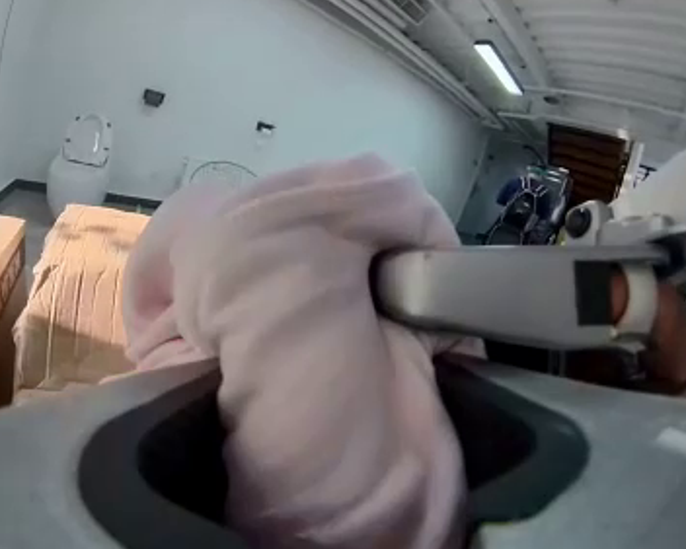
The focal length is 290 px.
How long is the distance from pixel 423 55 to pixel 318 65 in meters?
1.311

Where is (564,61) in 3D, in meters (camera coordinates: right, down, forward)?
(2.479, -2.215, 2.231)

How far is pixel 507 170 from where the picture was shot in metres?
5.239

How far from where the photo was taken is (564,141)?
395.1 centimetres

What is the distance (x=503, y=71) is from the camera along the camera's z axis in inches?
97.54

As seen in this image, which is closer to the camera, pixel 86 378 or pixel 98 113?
pixel 86 378

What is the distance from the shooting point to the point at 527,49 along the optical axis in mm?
2119

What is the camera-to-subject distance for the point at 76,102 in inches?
63.82

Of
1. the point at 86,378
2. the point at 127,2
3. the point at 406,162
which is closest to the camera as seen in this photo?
the point at 86,378

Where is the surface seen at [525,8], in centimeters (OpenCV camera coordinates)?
(167.7, -228.4, 170.4)

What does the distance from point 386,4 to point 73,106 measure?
3.037m

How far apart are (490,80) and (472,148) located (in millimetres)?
1655

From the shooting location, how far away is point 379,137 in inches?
141.11

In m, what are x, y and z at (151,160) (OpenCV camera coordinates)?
(-1.750, -0.971, 2.239)

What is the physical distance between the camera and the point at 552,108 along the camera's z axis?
11.031 ft

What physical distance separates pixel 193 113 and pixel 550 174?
4841 millimetres

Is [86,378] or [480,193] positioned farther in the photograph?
[480,193]

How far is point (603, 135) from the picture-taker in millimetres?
3403

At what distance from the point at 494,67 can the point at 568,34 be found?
2.821 ft

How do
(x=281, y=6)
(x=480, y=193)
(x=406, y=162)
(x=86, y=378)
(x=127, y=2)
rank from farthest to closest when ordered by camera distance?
(x=480, y=193) > (x=406, y=162) > (x=281, y=6) > (x=127, y=2) > (x=86, y=378)

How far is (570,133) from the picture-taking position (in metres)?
3.818

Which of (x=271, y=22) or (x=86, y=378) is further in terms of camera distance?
(x=271, y=22)

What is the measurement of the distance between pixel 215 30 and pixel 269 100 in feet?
2.824
